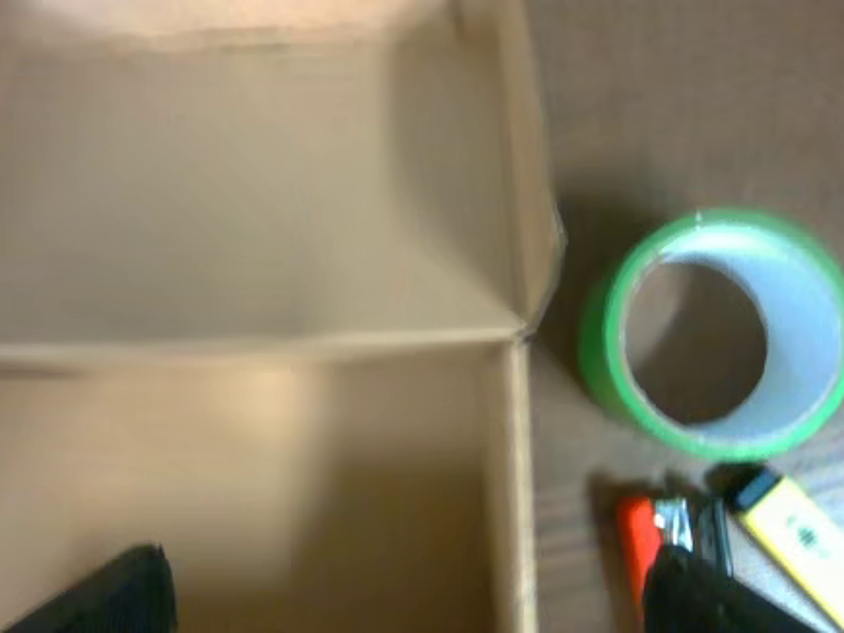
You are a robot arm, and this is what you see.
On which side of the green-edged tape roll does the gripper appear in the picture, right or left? Left
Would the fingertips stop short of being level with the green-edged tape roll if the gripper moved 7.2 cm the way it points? Yes
